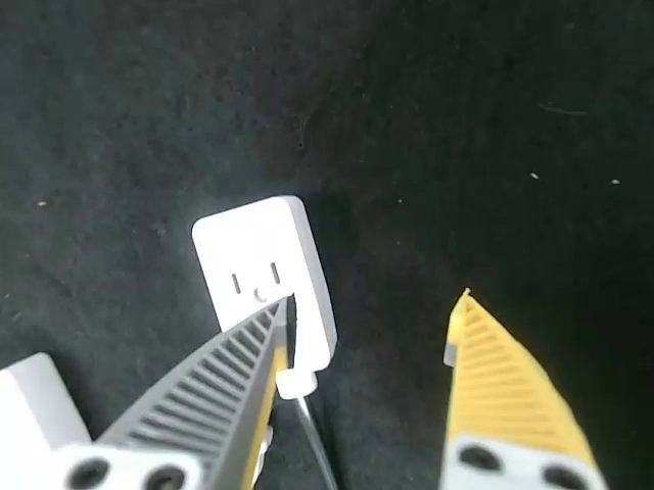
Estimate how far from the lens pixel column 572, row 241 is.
That's 13.4 cm.
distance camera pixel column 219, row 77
Depth: 14.7 cm.
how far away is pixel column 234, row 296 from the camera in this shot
The depth is 13.4 cm.
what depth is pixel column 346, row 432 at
Maybe 15.3 cm.
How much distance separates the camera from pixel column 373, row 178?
About 14.2 cm from the camera.
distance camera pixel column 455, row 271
14.1 cm.
